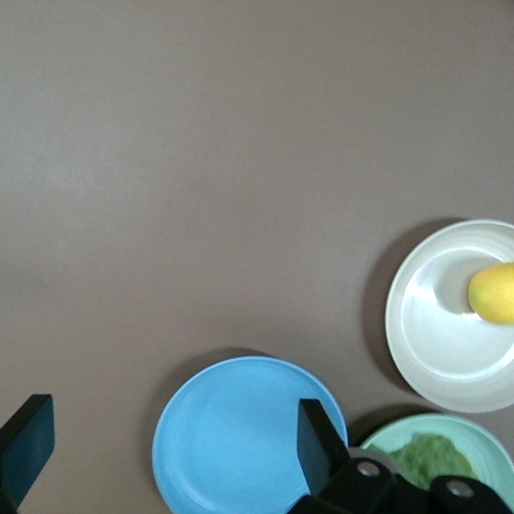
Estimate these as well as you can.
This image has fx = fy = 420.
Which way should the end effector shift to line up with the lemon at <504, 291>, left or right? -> right
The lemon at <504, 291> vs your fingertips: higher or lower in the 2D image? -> higher
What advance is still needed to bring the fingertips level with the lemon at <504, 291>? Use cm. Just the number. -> 22.9
